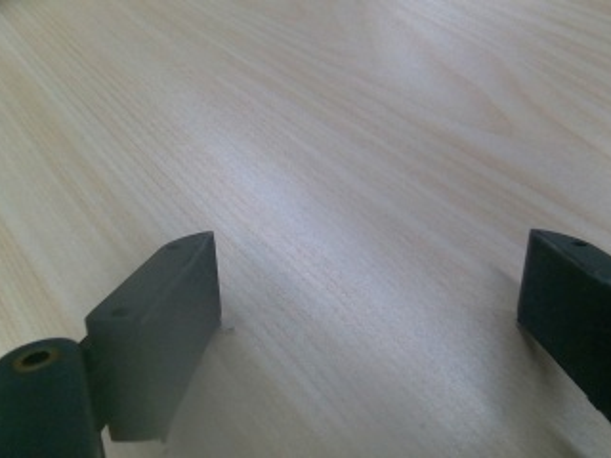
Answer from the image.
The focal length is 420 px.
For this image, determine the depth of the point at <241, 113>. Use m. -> 0.141 m
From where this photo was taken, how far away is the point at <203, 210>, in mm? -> 124 mm
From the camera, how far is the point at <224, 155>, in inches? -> 5.3 in
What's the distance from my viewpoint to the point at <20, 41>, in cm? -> 17.3 cm
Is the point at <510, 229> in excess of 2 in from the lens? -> yes
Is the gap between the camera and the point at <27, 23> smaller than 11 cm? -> no
